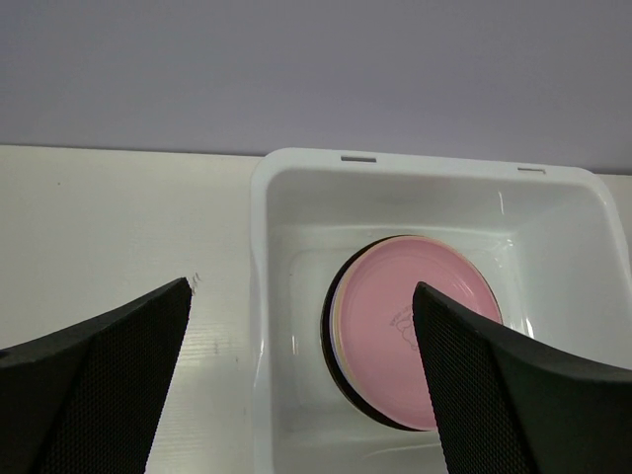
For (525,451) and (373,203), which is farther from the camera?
(373,203)

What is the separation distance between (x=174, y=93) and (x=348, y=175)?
7.81 inches

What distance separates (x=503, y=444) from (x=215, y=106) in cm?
41.9

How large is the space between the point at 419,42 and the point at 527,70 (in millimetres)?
135

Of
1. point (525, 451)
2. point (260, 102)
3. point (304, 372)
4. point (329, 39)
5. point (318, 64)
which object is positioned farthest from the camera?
point (304, 372)

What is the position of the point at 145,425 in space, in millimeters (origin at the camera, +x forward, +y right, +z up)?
(112, -49, -54)

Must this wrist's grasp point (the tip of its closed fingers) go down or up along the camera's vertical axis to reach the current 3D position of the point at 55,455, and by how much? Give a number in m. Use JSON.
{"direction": "down", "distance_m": 0.025}

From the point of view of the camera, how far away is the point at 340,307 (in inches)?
15.73

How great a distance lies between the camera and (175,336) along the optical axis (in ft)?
0.438

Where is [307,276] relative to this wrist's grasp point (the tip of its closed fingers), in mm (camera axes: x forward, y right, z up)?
(340, -3, -30)

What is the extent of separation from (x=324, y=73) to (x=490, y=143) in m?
0.290

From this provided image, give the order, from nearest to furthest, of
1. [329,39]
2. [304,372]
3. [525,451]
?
[525,451] → [329,39] → [304,372]

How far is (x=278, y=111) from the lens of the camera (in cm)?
43.8

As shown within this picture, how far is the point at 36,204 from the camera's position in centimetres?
44.5

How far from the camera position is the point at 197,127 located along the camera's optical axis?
18.02 inches

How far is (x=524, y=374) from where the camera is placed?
6.9 cm

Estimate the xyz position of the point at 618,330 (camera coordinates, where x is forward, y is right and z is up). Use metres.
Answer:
(0.426, 0.339, -0.101)

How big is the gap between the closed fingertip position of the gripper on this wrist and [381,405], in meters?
0.278

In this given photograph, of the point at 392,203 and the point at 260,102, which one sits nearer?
the point at 260,102

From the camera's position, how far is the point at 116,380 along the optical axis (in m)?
0.095

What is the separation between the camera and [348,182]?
407 millimetres

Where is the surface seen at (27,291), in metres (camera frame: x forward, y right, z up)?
(0.417, -0.314, -0.057)

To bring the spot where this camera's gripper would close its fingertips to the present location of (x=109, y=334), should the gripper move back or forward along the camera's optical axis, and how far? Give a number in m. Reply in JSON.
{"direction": "back", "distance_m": 0.057}

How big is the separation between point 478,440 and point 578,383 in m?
0.042

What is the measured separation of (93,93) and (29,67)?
0.176 feet

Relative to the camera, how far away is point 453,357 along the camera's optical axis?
103 mm
